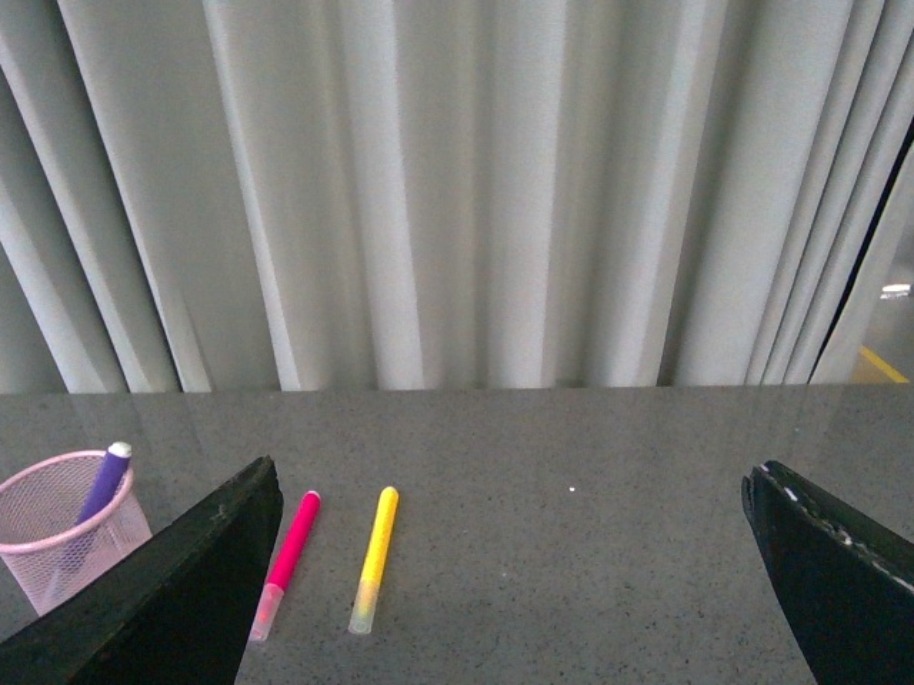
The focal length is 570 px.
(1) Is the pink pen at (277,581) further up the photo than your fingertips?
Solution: Nope
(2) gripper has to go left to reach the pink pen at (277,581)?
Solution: Yep
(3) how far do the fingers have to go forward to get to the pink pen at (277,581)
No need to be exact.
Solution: Approximately 0.20 m
